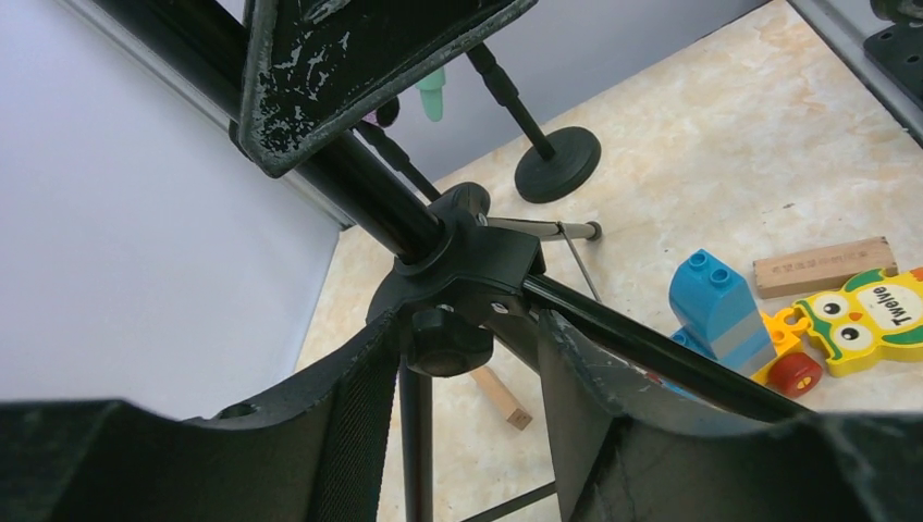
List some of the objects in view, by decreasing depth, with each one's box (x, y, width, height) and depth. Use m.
1. black round base stand: [515, 127, 86, 76]; 0.553 m
2. black metal stand: [467, 44, 134, 159]; 0.545 m
3. wooden block: [469, 365, 63, 66]; 0.384 m
4. wooden block: [753, 236, 145, 63]; 0.306 m
5. yellow owl toy: [795, 268, 128, 108]; 0.271 m
6. blue toy block: [669, 250, 90, 97]; 0.239 m
7. black metal stand: [398, 362, 35, 160]; 0.183 m

